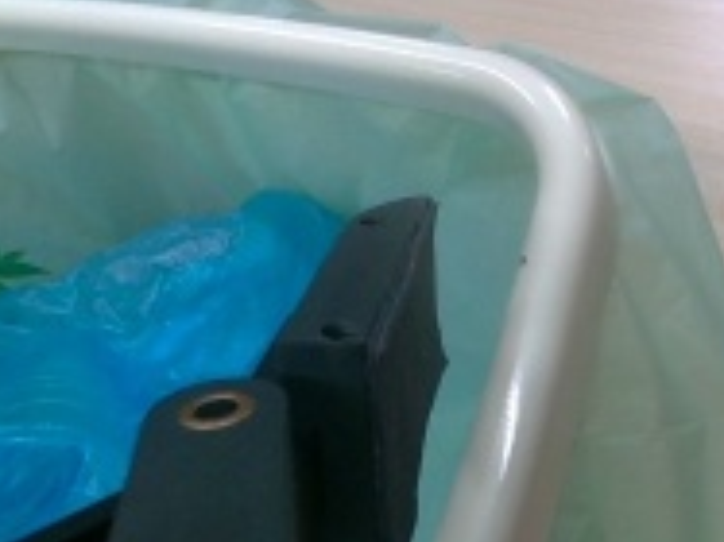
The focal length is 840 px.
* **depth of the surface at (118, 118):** 19.5 cm
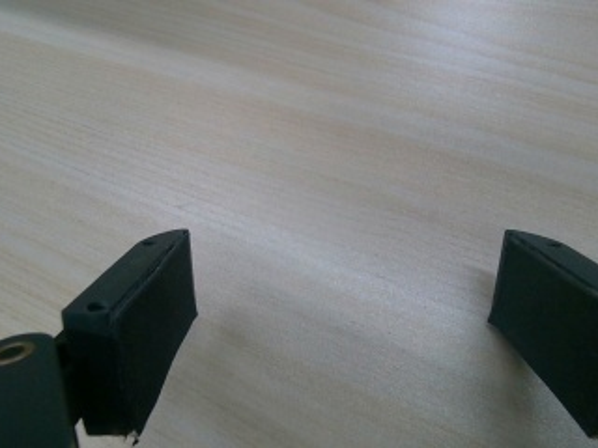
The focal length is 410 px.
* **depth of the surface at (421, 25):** 15.2 cm
